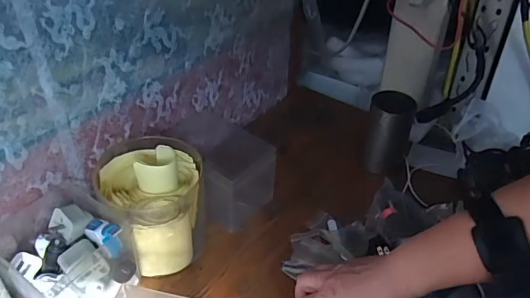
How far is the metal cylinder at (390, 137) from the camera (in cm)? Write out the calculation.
Edge pixels: (396, 91), (380, 174)
Real size: about 13.0 cm
Size in pixels = sqrt((396 - 380)^2 + (174 - 91)^2) = 85 px
Focal length: about 440 px
Distance = focal length * real size / size in pixels = 440 * 13.0 / 85 = 67.3 cm
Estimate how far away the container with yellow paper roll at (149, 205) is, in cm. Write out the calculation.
Edge pixels: (146, 136), (147, 277)
Real size: about 17.6 cm
Size in pixels = sqrt((147 - 146)^2 + (277 - 136)^2) = 141 px
Distance = focal length * real size / size in pixels = 440 * 17.6 / 141 = 54.9 cm
